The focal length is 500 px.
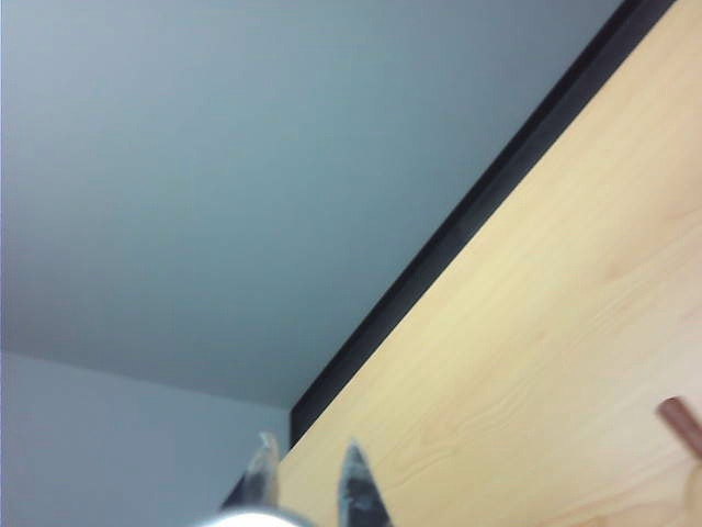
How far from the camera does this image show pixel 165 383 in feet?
8.234

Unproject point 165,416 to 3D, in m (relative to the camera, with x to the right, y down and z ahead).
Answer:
(-0.919, 0.739, 2.397)

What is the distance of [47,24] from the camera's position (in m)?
1.401

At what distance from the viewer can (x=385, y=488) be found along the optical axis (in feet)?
2.164

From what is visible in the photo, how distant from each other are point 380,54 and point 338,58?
0.430 ft

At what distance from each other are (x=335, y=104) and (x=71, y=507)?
5.901 feet

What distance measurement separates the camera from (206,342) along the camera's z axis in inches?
92.24

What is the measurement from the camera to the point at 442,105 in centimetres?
170.4

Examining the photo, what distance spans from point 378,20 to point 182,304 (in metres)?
1.396

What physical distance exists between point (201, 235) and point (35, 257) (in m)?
0.633

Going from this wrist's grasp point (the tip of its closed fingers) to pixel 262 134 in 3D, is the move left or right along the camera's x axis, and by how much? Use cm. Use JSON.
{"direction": "left", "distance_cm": 31.1}

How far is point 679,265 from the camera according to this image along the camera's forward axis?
40.6 centimetres

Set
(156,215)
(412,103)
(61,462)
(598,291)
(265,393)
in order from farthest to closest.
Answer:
1. (265,393)
2. (61,462)
3. (156,215)
4. (412,103)
5. (598,291)

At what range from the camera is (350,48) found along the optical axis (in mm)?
1541

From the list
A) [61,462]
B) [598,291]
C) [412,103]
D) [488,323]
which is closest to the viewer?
[598,291]

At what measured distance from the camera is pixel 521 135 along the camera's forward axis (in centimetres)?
182.5

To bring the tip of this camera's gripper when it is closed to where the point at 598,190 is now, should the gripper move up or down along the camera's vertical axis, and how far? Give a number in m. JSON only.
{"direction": "up", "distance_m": 0.109}

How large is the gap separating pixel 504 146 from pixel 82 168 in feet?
4.862

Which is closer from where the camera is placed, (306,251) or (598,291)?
(598,291)

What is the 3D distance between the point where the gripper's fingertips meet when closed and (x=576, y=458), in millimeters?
411

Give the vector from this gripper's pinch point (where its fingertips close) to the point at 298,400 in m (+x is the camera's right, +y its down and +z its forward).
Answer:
(-0.311, 0.719, 2.634)

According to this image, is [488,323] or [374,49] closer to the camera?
[488,323]

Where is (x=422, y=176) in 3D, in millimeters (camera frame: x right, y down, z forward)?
(247, -323, 1882)

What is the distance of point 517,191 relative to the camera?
0.619 m

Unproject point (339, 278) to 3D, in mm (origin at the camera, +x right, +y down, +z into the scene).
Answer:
(-78, 72, 2180)

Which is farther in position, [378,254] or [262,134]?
[378,254]

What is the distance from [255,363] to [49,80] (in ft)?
4.964
